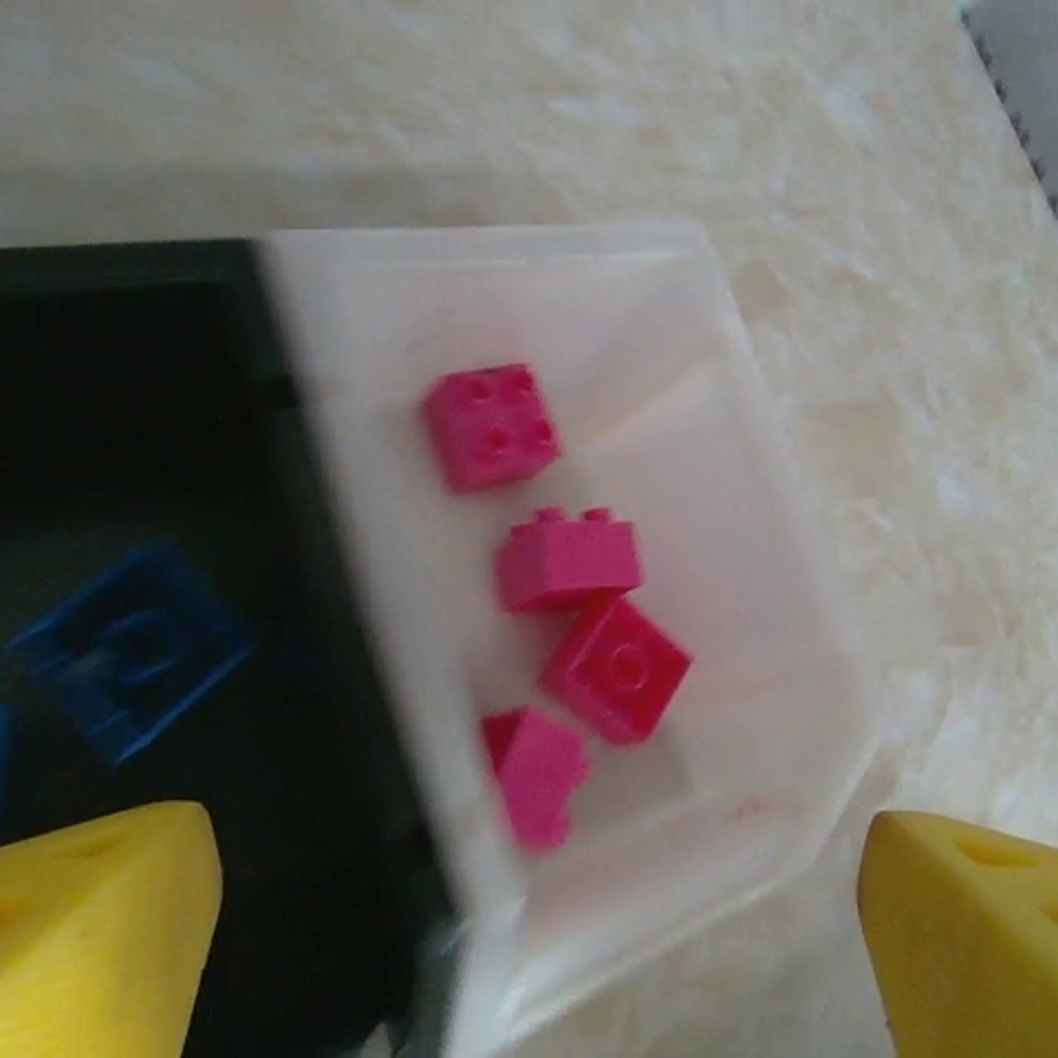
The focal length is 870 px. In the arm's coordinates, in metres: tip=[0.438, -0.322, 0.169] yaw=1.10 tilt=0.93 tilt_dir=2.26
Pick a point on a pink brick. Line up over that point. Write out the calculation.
Pink brick: pixel (558, 563)
Where the gripper would land: (261, 862)
Error right in the image ≈ 0.063 m
Error up in the image ≈ 0.078 m
Image right, in the arm's axes = (cos(yaw), sin(yaw)) = (cos(1.10), sin(1.10)) = (0.454, 0.891)
Image up, in the arm's axes = (-sin(yaw), cos(yaw)) = (-0.891, 0.454)
Move = error right · image right + error up · image up = 0.063 · (0.454, 0.891) + 0.078 · (-0.891, 0.454) = (-0.041, 0.092) m
Goal = tip + move = (0.438, -0.322) + (-0.041, 0.092) = (0.397, -0.230) m
Distance to move = √((-0.041)² + 0.092²) = 0.101 m
Already lined up (within 0.02 m)? 0.101 ≥ 0.02, so no
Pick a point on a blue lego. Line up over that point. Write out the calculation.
Blue lego: pixel (142, 640)
Where the gripper would land: (261, 862)
Error right in the image ≈ -0.037 m
Error up in the image ≈ 0.048 m
Image right, in the arm's axes = (cos(yaw), sin(yaw)) = (cos(1.10), sin(1.10)) = (0.454, 0.891)
Image up, in the arm's axes = (-sin(yaw), cos(yaw)) = (-0.891, 0.454)
Move = error right · image right + error up · image up = -0.037 · (0.454, 0.891) + 0.048 · (-0.891, 0.454) = (-0.060, -0.011) m
Goal = tip + move = (0.438, -0.322) + (-0.060, -0.011) = (0.378, -0.333) m
Distance to move = √((-0.060)² + (-0.011)²) = 0.061 m
Already lined up (within 0.02 m)? 0.061 ≥ 0.02, so no
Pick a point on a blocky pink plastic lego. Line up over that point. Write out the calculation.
Blocky pink plastic lego: pixel (490, 419)
Where the gripper would land: (261, 862)
Error right in the image ≈ 0.046 m
Error up in the image ≈ 0.122 m
Image right, in the arm's axes = (cos(yaw), sin(yaw)) = (cos(1.10), sin(1.10)) = (0.454, 0.891)
Image up, in the arm's axes = (-sin(yaw), cos(yaw)) = (-0.891, 0.454)
Move = error right · image right + error up · image up = 0.046 · (0.454, 0.891) + 0.122 · (-0.891, 0.454) = (-0.088, 0.096) m
Goal = tip + move = (0.438, -0.322) + (-0.088, 0.096) = (0.350, -0.226) m
Distance to move = √((-0.088)² + 0.096²) = 0.130 m
Already lined up (within 0.02 m)? 0.130 ≥ 0.02, so no
